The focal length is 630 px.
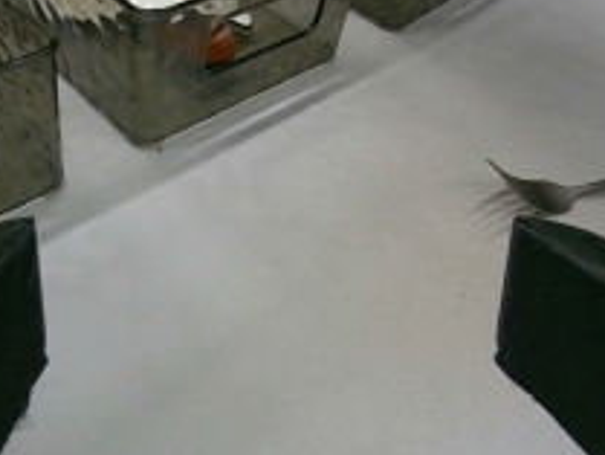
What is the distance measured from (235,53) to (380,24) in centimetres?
11.5

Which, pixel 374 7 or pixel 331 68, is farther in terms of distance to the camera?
pixel 374 7

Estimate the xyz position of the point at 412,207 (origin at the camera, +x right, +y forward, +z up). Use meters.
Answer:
(0.053, 0.319, 0.010)

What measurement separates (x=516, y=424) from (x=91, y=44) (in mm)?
245

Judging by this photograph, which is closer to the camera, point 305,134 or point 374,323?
point 374,323

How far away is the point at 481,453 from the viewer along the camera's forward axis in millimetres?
242

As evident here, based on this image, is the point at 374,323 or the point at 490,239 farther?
the point at 490,239

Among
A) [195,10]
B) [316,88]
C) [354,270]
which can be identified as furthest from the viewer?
[316,88]

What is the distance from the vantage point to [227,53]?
1.144 feet

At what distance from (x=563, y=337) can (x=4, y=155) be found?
0.719 ft

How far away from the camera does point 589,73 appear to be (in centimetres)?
43.5

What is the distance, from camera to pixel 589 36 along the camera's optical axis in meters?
0.47

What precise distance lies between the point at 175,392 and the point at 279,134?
15.5 cm

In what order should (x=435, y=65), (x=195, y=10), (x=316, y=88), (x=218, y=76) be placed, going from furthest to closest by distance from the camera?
(x=435, y=65) → (x=316, y=88) → (x=218, y=76) → (x=195, y=10)

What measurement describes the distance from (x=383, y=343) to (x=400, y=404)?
0.086ft

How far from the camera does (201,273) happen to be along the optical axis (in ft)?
0.87

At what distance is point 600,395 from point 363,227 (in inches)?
8.71

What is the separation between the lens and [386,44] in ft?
1.34

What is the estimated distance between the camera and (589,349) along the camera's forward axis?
0.08 metres

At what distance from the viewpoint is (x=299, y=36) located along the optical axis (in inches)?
13.41

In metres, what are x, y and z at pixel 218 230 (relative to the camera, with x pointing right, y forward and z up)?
(-0.039, 0.283, -0.001)

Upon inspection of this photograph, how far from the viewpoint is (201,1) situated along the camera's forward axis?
0.863 feet

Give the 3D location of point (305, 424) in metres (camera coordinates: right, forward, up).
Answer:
(0.000, 0.233, -0.072)
